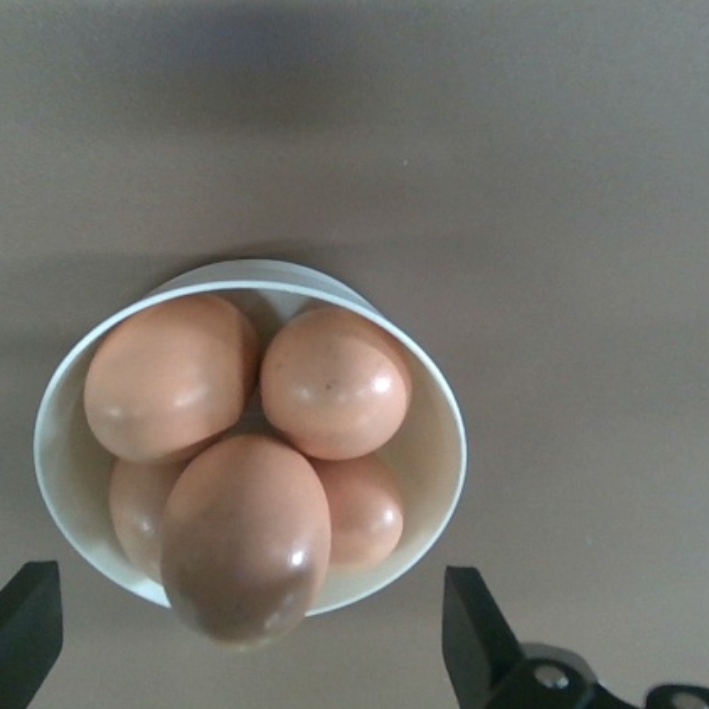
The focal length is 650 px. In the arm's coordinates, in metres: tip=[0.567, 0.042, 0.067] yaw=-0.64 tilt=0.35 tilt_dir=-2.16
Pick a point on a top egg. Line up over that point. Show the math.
Top egg: at (245, 534)
Spot straight below the gripper: (259, 581)
Offset right in the picture ≈ -0.003 m
Offset up in the picture ≈ 0.018 m
Picture right, in the arm's axes = (cos(yaw), sin(yaw)) = (cos(-0.64), sin(-0.64)) = (0.802, -0.597)
Picture up, in the arm's axes = (-sin(yaw), cos(yaw)) = (0.597, 0.802)
Move = offset right × picture right + offset up × picture up = -0.003 × (0.802, -0.597) + 0.018 × (0.597, 0.802) = (0.008, 0.016) m
Target = tip + move = (0.567, 0.042) + (0.008, 0.016) = (0.575, 0.058) m
Distance to move = √(0.008² + 0.016²) = 0.018 m
Lined up before the move (within 0.02 m)? 0.018 < 0.02, so yes
